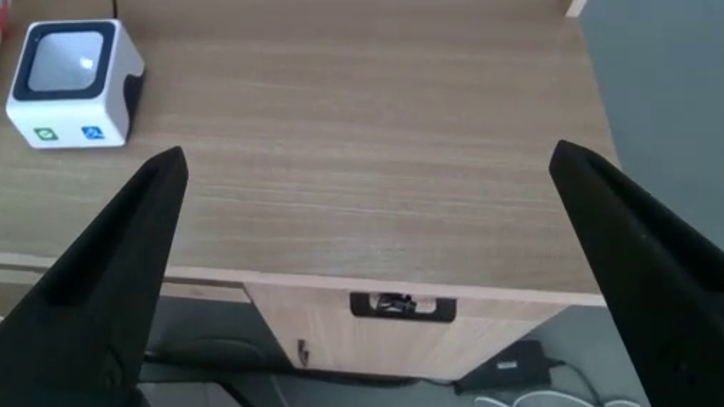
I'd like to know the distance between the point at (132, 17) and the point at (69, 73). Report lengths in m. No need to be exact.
0.16m.
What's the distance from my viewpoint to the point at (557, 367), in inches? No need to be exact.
42in.
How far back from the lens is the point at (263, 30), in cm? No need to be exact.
53cm.
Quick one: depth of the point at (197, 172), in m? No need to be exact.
0.44m.
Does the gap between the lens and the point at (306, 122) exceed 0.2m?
Yes.
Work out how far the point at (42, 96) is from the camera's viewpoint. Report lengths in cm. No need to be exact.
40cm.
